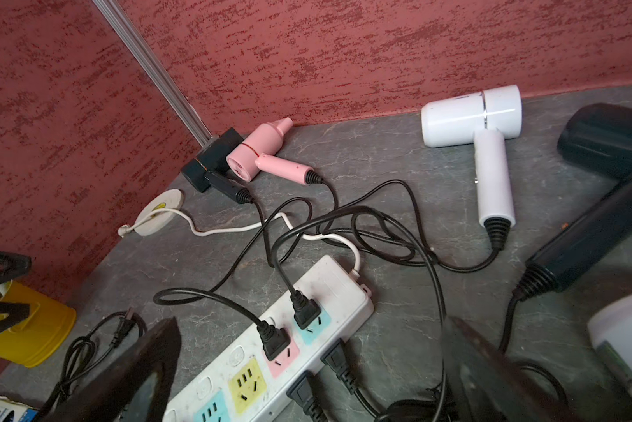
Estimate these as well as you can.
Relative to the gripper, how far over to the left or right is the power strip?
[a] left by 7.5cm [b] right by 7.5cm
a
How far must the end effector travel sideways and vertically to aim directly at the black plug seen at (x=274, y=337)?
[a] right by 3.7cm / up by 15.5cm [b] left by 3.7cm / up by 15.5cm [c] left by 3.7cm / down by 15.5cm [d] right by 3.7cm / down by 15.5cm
c
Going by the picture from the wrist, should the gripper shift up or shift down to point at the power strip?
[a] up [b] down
b
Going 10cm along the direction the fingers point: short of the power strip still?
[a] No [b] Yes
a
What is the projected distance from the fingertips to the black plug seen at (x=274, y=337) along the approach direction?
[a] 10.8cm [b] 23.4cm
a
